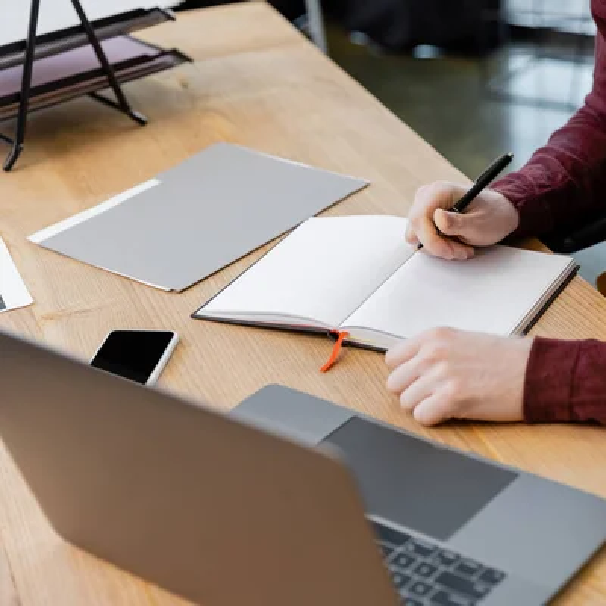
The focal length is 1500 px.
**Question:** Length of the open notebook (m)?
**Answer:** 0.31m

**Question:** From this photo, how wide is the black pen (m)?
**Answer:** 0.01m

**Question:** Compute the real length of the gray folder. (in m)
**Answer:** 0.32m

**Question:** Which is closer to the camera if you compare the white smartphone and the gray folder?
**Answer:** the white smartphone

